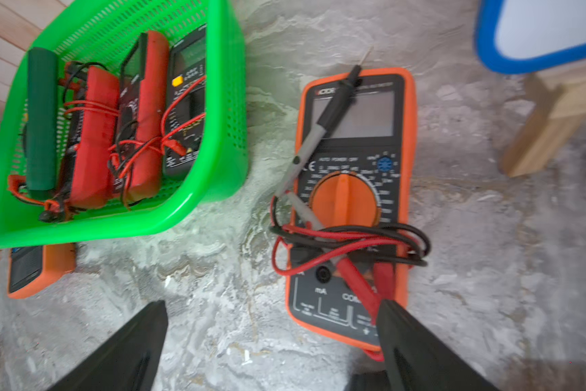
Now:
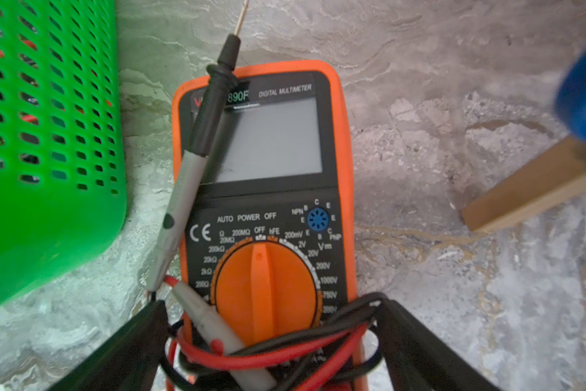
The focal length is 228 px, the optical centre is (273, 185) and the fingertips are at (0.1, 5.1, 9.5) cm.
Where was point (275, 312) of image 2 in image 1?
[348, 214]
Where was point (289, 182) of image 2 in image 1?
[369, 141]
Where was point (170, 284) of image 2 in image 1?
[287, 194]
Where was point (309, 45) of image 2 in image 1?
[373, 57]
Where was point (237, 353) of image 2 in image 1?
[320, 230]
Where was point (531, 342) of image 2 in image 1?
[571, 268]
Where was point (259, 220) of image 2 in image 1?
[345, 161]
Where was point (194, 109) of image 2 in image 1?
[315, 97]
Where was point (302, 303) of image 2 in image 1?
[367, 212]
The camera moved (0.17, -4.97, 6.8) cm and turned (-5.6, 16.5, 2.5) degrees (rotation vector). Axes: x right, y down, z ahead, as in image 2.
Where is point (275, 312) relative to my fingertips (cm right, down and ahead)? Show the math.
In image 1: (348, 214)
Lens distortion: small
With the camera's turn undone = (348, 214) rotated by (5.6, -16.5, -2.5) degrees = (280, 189)
Parallax in y = 189 - 312 = -123 px
Pixels from centre = 189 - 185 = 4 px
Depth = (focal length × move down - pixels from centre × move ahead) / parallax = (228 × (-4.97) - 4 × 6.8) / (-123) = (-1133.16 - 27.2) / (-123) = -1160.36 / (-123) = 9.4 cm
Right of the camera ≈ 0.1 cm
Down from the camera ≈ 4.9 cm
From the fingertips = (right, down, depth) - fingertips = (0.1, 4.9, 9.4) - (0.1, 5.1, 9.5) = (0.0, -0.2, -0.1) cm
Would the fingertips close on that exact spot? yes
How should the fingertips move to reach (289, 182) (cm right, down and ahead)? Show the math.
In image 1: (369, 141)
Lens distortion: small, but non-square pixels can throw off triangulation
Estimated depth ≈ 9.2 cm
Right of the camera = (x - centre x) × depth / focal length = (289 - 273) × 9.2 / 228 = 0.6 cm
Down from the camera = (y - centre y) × depth / focal length = (182 - 185) × 9.2 / 228 = -0.1 cm
From the fingertips = (right, down, depth) - fingertips = (0.6, -0.1, 9.2) - (0.1, 5.1, 9.5) = (0.5, -5.2, -0.3) cm
Would the fingertips close on that exact spot? no
